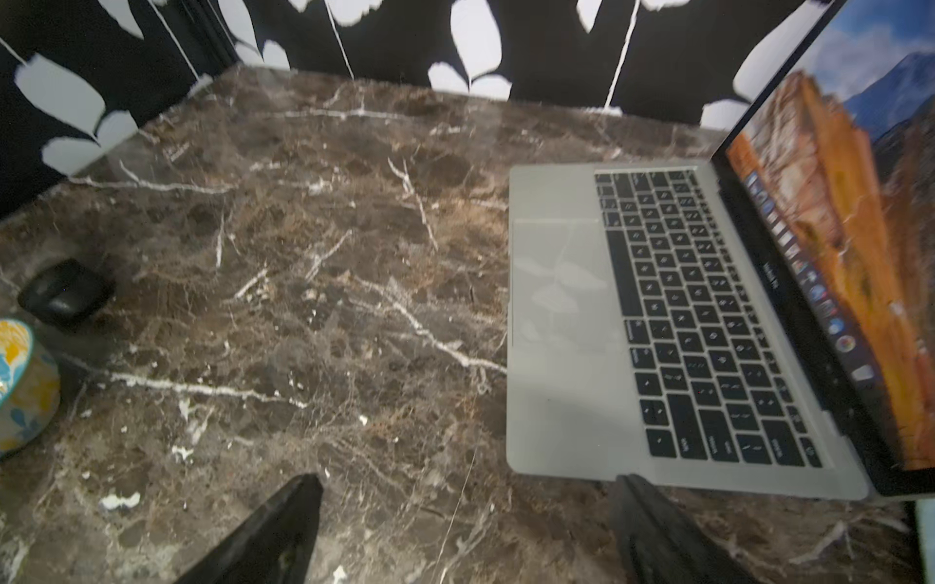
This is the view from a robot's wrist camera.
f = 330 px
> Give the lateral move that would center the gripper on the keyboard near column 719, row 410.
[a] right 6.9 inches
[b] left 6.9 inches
a
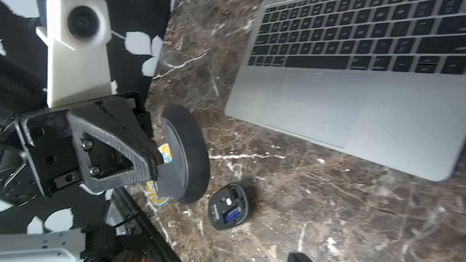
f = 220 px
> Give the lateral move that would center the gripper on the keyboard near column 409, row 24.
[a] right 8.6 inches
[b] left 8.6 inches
a
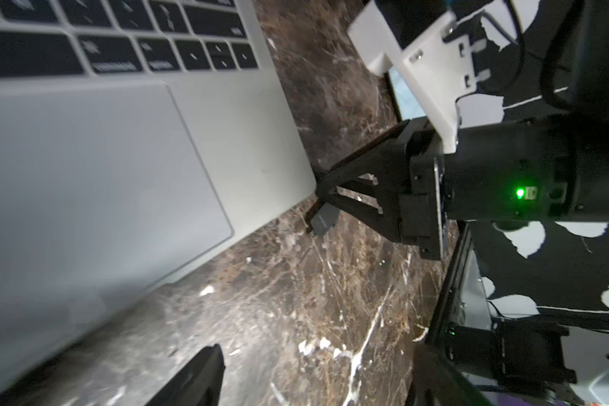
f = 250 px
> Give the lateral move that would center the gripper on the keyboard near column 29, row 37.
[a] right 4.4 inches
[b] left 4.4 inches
b
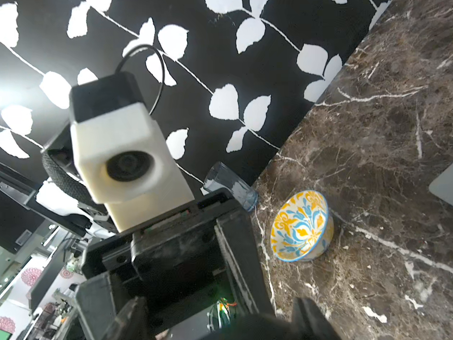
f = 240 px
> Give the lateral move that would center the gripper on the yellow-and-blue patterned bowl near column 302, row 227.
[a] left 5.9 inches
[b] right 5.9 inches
b
